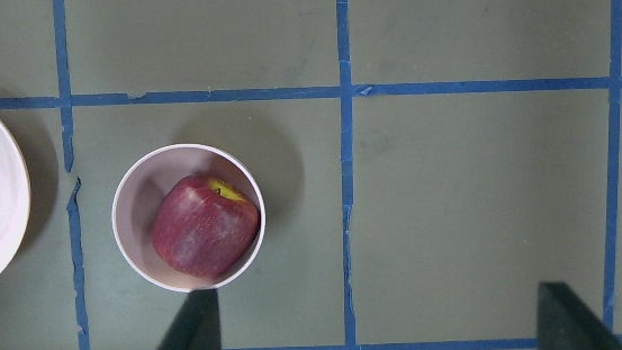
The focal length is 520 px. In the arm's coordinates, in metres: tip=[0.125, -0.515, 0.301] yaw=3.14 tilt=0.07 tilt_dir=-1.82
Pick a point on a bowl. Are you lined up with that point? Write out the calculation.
Bowl: pixel (152, 176)
Going straight down, the gripper lands at: (347, 163)
Gap right in the image ≈ -0.166 m
Gap up in the image ≈ -0.003 m
Image right, in the arm's axes = (cos(yaw), sin(yaw)) = (cos(3.14), sin(3.14)) = (-1.000, 0.002)
Image up, in the arm's axes = (-sin(yaw), cos(yaw)) = (-0.002, -1.000)
Move = gap right * image right + gap up * image up = -0.166 * (-1.000, 0.002) + (-0.003) * (-0.002, -1.000) = (0.166, 0.003) m
New position = tip + move = (0.125, -0.515) + (0.166, 0.003) = (0.291, -0.512) m
Length of the move = sqrt(0.166^2 + 0.003^2) = 0.166 m
Lined up (within 0.02 m)? 0.166 >= 0.02, so no
